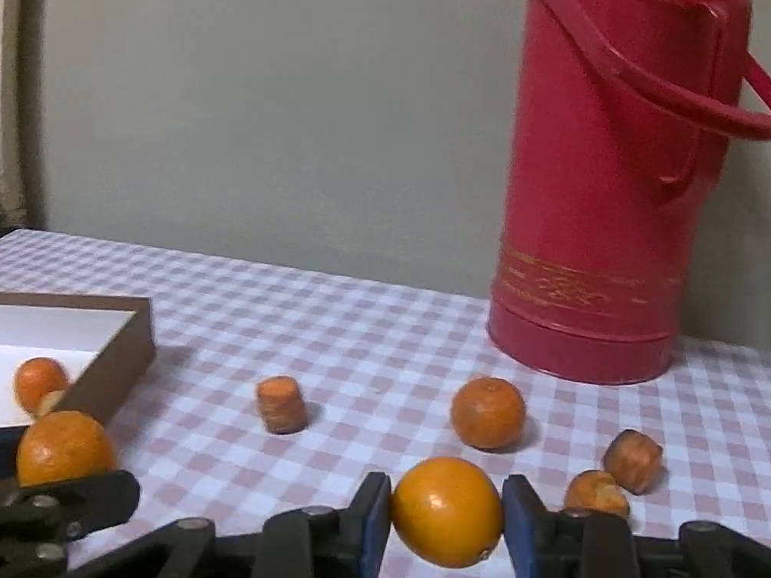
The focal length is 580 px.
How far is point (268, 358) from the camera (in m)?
0.397
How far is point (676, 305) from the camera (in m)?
0.406
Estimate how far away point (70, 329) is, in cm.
36.1
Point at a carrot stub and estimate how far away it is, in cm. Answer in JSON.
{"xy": [282, 405], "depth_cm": 31.4}
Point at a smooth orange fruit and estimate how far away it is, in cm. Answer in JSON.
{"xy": [448, 510], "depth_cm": 13.4}
